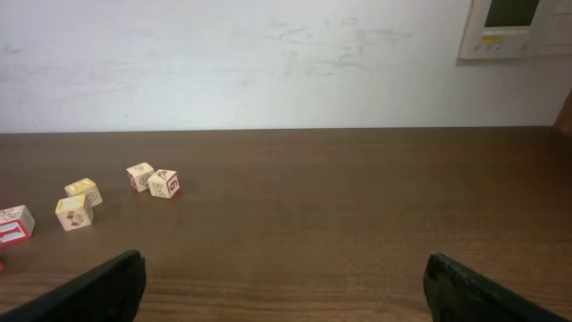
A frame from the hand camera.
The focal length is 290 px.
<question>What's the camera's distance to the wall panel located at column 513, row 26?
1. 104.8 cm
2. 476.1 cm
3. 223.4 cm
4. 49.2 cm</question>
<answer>4. 49.2 cm</answer>
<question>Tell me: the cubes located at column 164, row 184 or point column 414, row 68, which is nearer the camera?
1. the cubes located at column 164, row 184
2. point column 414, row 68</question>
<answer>1. the cubes located at column 164, row 184</answer>
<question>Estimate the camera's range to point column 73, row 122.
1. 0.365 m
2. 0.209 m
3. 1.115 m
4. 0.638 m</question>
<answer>4. 0.638 m</answer>
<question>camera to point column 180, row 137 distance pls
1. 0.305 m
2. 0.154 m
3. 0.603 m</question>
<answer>3. 0.603 m</answer>
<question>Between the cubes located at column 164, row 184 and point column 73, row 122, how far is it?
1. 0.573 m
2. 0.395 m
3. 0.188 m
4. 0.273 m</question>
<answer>2. 0.395 m</answer>
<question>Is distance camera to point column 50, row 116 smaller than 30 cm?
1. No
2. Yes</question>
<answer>1. No</answer>
